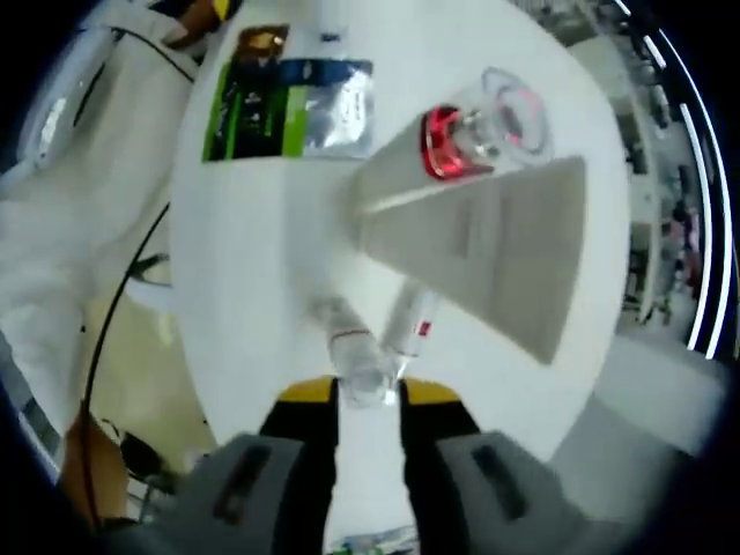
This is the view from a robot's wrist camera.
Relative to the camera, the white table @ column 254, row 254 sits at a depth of 20 centimeters.
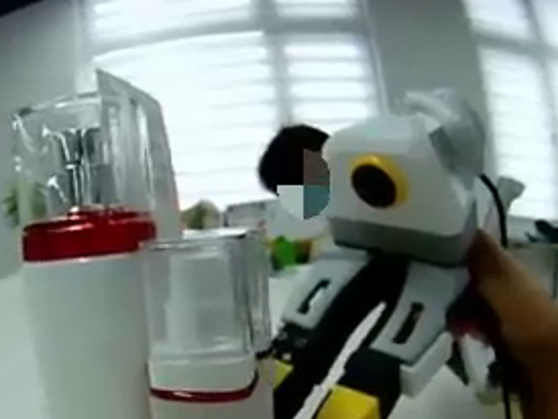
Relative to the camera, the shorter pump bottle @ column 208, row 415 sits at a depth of 10 centimeters.
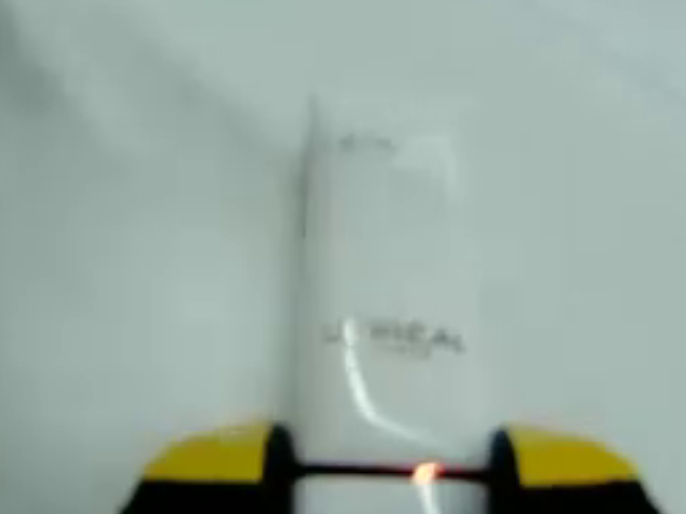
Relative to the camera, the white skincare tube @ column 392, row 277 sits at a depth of 13 centimeters.
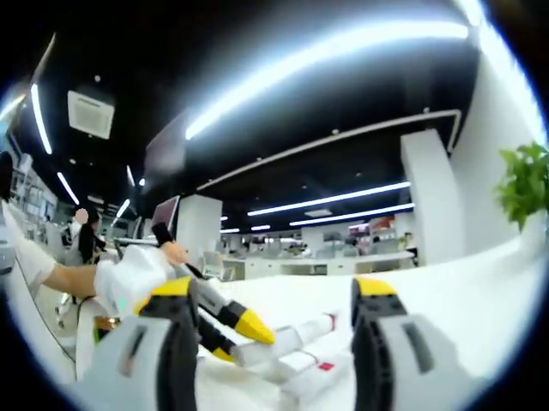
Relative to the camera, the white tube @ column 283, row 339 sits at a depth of 17 centimeters.
